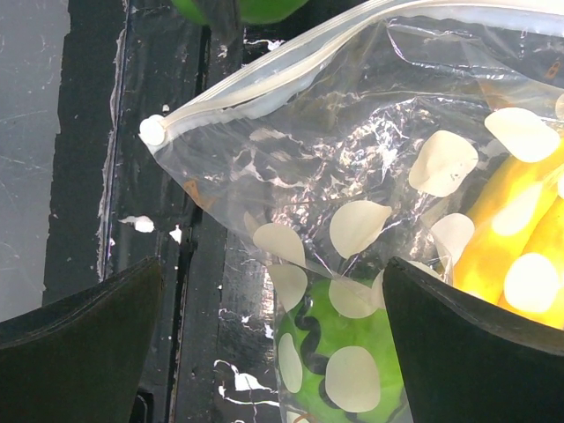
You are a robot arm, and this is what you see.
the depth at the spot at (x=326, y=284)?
approx. 16.9 cm
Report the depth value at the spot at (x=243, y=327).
approx. 27.6 cm
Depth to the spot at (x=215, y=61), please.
approx. 28.6 cm
